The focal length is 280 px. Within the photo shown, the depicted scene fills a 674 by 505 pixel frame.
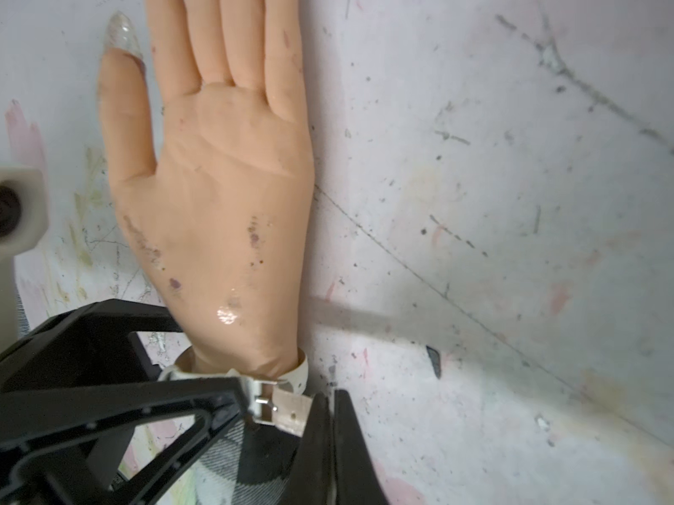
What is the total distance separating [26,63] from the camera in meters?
0.244

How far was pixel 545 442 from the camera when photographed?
97 millimetres

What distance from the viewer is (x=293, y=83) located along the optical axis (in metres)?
0.100

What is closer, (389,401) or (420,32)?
(420,32)

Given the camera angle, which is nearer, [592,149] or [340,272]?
[592,149]

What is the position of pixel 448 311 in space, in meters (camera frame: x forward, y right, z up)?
(0.103, 0.040, -0.020)

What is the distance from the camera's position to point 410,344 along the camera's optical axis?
0.114m

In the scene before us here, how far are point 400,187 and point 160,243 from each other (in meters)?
0.095

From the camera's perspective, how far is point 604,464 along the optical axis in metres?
0.090

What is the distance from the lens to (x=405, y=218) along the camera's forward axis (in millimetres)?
104

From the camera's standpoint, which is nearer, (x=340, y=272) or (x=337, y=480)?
(x=337, y=480)

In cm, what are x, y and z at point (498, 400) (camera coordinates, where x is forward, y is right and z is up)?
(10.2, 5.6, -4.8)

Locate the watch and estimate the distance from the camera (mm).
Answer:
[275, 391], 115 mm

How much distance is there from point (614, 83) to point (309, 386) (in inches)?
6.03

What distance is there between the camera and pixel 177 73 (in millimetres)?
109

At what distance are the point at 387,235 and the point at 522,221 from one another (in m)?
0.042

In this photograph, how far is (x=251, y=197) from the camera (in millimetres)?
103

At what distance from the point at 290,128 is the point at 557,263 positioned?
9.4cm
